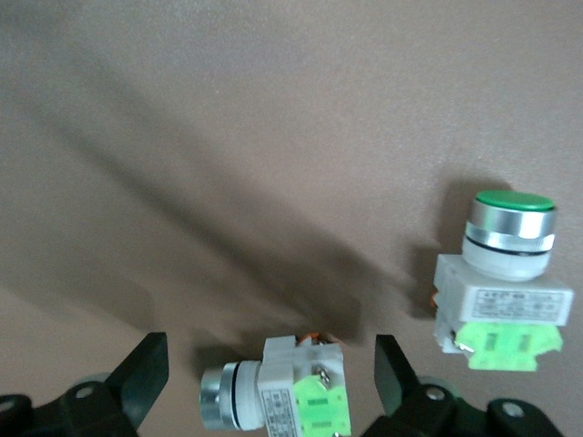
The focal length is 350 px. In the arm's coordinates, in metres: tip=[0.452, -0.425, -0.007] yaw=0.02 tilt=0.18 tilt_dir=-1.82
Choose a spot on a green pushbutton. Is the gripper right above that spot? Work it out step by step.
Green pushbutton: at (277, 396)
Where the gripper would land: (272, 355)
Offset right in the picture ≈ 0.004 m
Offset up in the picture ≈ -0.001 m
Picture right, in the arm's axes = (cos(yaw), sin(yaw)) = (cos(0.02), sin(0.02)) = (1.000, 0.020)
Picture up, in the arm's axes = (-sin(yaw), cos(yaw)) = (-0.020, 1.000)
Move = offset right * picture right + offset up * picture up = 0.004 * (1.000, 0.020) + (-0.001) * (-0.020, 1.000) = (0.004, -0.001) m
Goal = tip + move = (0.452, -0.425) + (0.004, -0.001) = (0.456, -0.426) m
Length of the move = sqrt(0.004^2 + (-0.001)^2) = 0.004 m
Lined up (within 0.02 m)? 0.004 < 0.02, so yes
